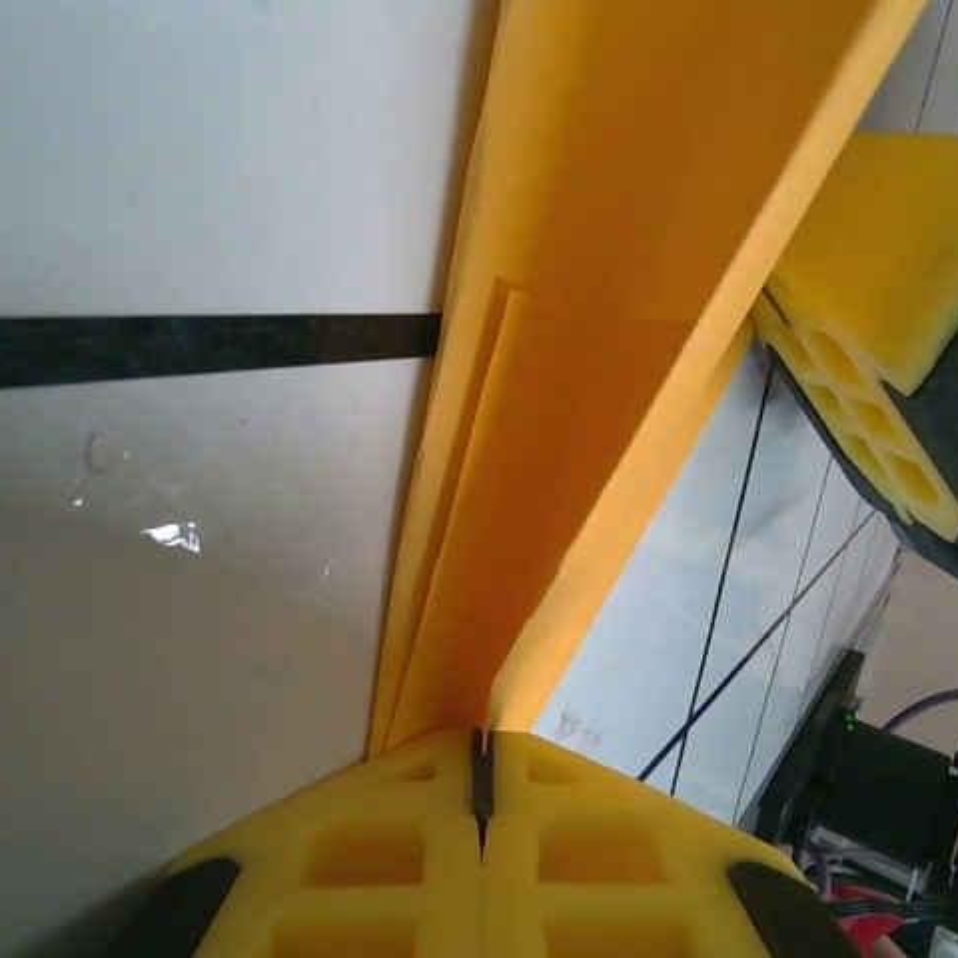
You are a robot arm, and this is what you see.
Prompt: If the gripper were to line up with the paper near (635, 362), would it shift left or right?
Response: right

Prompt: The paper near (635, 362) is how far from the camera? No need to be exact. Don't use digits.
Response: seven centimetres

